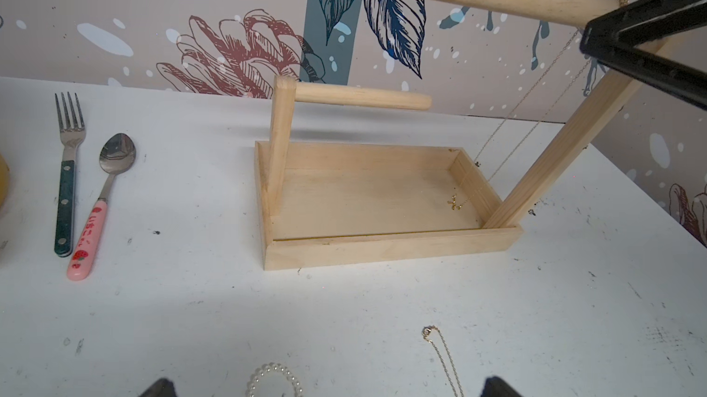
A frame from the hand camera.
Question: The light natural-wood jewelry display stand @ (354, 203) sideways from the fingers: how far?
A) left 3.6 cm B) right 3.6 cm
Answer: B

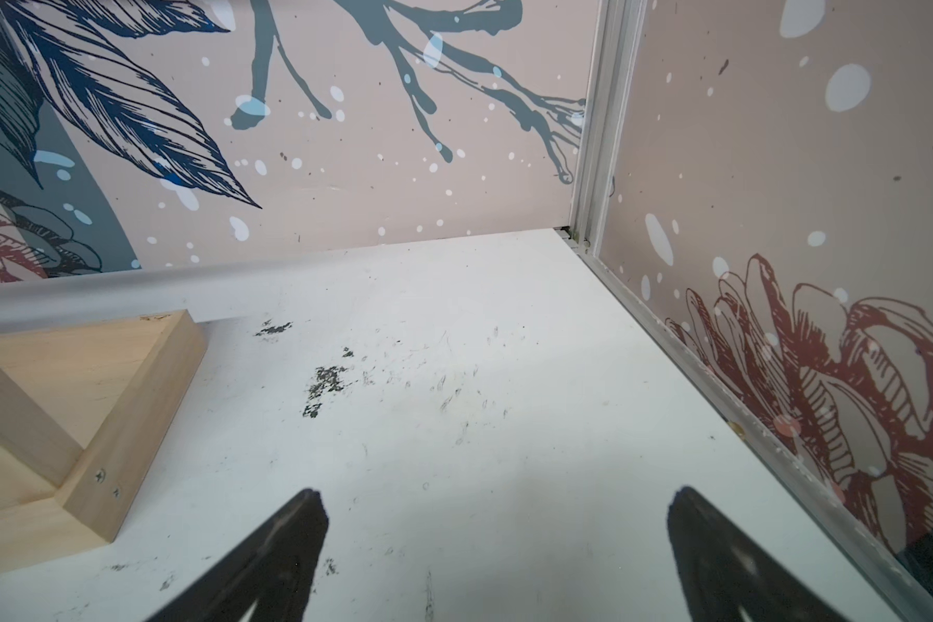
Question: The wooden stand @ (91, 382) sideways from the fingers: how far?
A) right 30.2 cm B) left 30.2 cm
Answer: B

